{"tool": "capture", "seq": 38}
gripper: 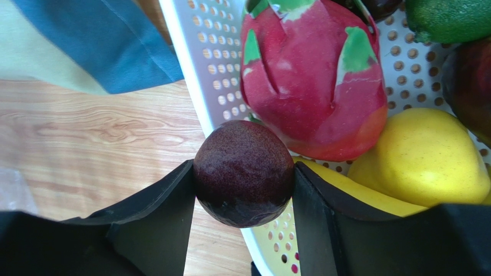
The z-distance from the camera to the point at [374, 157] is 16 cm.
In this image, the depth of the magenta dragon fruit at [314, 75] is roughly 13 cm.
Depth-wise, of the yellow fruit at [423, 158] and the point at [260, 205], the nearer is the point at [260, 205].
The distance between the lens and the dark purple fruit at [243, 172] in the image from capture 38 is 11 cm.
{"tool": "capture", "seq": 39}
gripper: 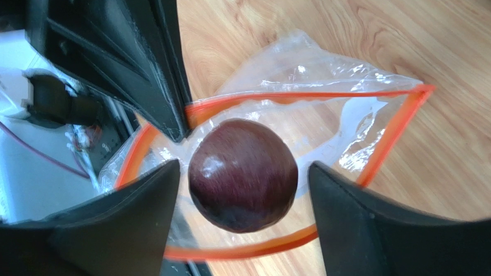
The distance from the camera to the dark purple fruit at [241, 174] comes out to 12 cm.
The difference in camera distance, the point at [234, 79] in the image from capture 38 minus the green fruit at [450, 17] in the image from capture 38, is 6 cm.
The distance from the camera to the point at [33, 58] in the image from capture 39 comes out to 73 cm.
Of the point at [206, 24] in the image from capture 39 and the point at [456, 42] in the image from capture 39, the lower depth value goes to the point at [456, 42] in the image from capture 39.
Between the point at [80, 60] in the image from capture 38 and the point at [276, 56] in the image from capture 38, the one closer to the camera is the point at [276, 56] in the image from capture 38.
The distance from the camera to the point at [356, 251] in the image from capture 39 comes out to 8 cm.
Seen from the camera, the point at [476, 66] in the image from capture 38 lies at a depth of 14 cm.
